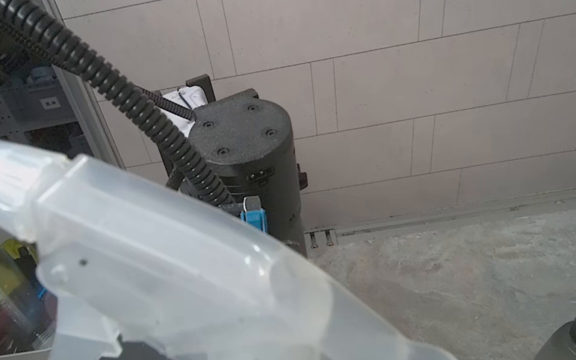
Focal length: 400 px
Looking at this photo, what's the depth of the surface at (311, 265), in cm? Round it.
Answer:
about 8 cm
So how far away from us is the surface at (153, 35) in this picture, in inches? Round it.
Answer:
about 24 in
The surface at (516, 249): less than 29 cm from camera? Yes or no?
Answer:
no
